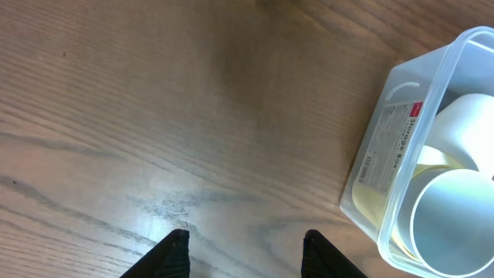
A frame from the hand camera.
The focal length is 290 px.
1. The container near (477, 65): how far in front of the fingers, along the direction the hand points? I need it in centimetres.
16.5 centimetres
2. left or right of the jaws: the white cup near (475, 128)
Right
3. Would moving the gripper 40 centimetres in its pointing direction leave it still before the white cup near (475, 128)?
No
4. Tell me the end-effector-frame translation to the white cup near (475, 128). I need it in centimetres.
Right by 19.3 centimetres, down by 2.1 centimetres and forward by 14.8 centimetres
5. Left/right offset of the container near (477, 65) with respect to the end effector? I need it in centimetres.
Right by 19.0 centimetres
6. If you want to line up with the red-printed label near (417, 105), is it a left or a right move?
Right
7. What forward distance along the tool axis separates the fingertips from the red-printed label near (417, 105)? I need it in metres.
0.137 metres
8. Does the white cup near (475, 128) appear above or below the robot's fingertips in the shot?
Above
